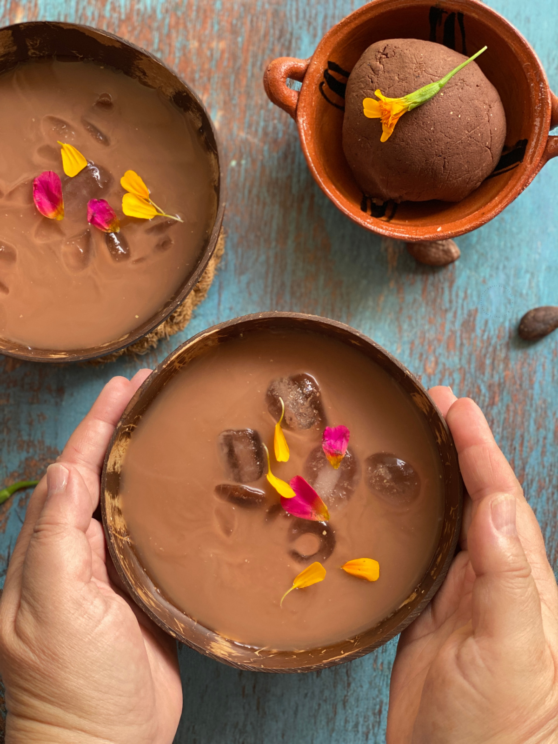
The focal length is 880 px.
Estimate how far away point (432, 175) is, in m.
0.336
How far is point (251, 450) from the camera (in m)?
0.324
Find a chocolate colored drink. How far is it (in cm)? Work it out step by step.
Position in the image: (247, 519)
Endpoints: (133, 434), (435, 548)
Span in the image = √((435 - 133)² + (548 - 434)²) = 323 px
Actual span ≈ 11.8 cm
Distance from the camera = focal length × actual span / span in the image = 880 × 11.8 / 323 = 32.1 cm
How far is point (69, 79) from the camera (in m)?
0.349
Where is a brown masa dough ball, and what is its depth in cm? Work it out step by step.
Position in the image: (426, 129)
Endpoints: (375, 43), (463, 196)
Span in the image = √((463 - 375)² + (196 - 43)²) = 177 px
Actual span ≈ 6.7 cm
Distance from the camera = focal length × actual span / span in the image = 880 × 6.7 / 177 = 33.3 cm
